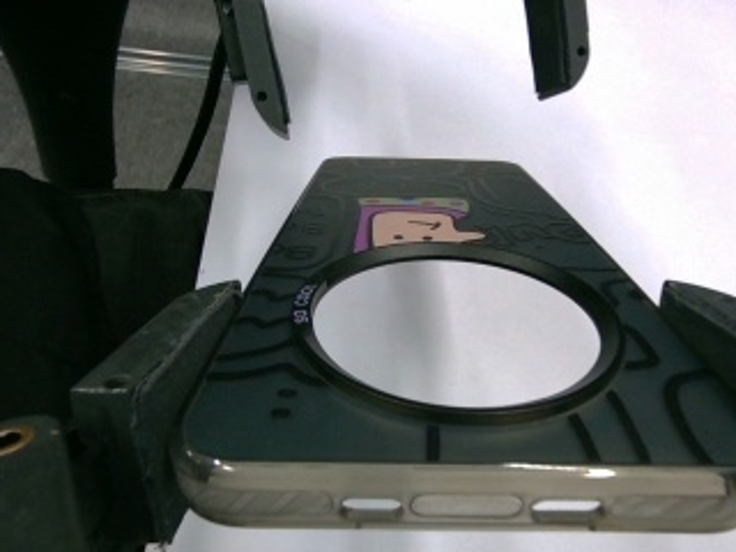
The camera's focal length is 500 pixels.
Say the depth of pixel (106, 185). [meters] A rough figure will do. 0.51 m
Say the depth of pixel (210, 258). [meters] A rough figure will do. 0.23 m
Say the depth of pixel (396, 90). [meters] A rough figure will do. 0.32 m
